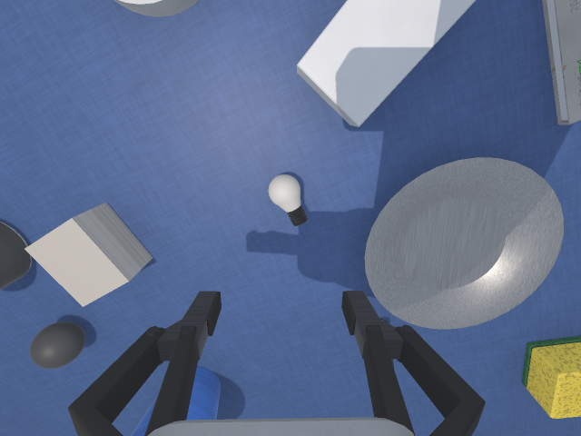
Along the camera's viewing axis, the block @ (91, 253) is 0.22 m out.
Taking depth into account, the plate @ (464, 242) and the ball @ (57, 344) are 0.39 m apart.
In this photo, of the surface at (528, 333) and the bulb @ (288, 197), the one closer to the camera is the bulb @ (288, 197).
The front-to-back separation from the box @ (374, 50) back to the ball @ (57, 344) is 0.09 m.
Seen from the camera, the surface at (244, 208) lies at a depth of 0.24 m.
